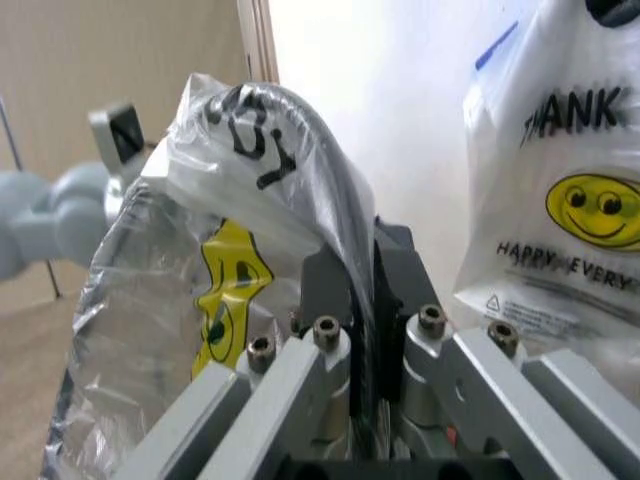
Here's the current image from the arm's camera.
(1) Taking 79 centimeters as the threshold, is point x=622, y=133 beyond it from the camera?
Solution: no
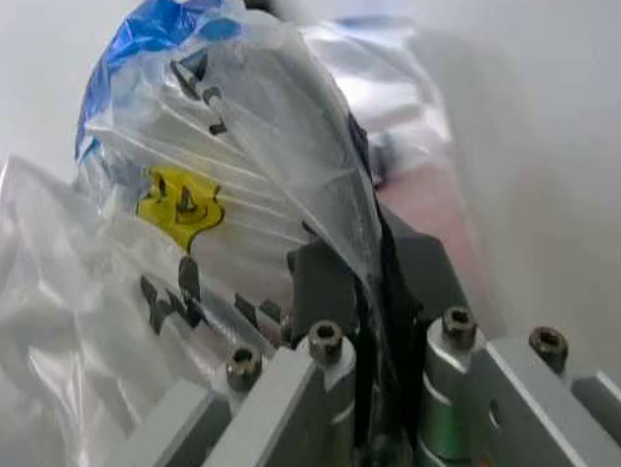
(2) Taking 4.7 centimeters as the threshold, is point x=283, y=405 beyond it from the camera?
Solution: yes
